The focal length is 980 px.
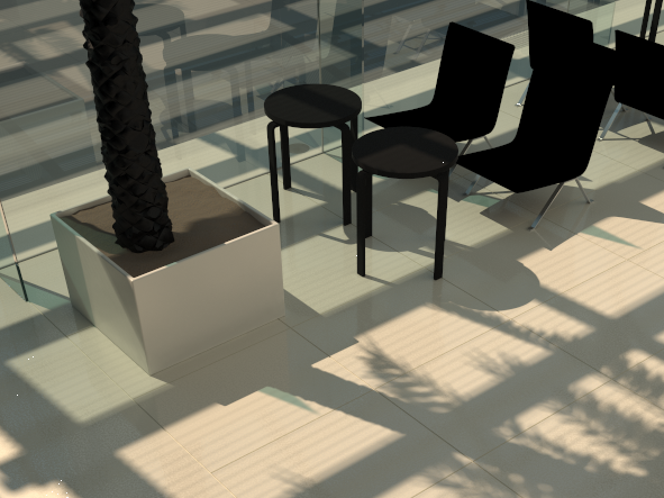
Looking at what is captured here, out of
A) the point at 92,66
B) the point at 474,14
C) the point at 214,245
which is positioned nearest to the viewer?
the point at 92,66

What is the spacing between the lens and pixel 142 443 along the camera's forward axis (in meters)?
5.30

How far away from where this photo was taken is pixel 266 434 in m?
5.34

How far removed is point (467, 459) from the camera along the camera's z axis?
5.13m

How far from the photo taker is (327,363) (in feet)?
19.4

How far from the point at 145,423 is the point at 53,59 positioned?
100 inches

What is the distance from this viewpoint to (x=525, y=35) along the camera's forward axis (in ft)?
31.0

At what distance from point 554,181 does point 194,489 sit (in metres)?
3.65

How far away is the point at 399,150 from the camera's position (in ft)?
21.6

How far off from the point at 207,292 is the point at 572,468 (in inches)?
92.2

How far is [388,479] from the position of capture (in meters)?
5.00

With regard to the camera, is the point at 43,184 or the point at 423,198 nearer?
the point at 43,184

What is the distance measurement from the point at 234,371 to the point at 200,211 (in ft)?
3.41

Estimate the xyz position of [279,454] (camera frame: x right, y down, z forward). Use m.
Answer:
(-0.29, 1.09, 5.20)

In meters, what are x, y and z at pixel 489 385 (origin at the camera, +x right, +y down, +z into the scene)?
(0.92, 0.78, 5.69)

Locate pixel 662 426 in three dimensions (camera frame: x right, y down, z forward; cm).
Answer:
(183, 96, 533)

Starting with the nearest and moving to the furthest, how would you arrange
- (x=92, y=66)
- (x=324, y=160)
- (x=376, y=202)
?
(x=92, y=66) < (x=376, y=202) < (x=324, y=160)

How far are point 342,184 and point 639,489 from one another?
3.78 meters

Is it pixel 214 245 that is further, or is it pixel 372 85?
pixel 372 85

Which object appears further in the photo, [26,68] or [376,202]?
[376,202]

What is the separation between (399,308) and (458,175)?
194 centimetres

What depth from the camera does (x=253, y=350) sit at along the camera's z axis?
19.8 feet

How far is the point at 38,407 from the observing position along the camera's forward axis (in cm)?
560
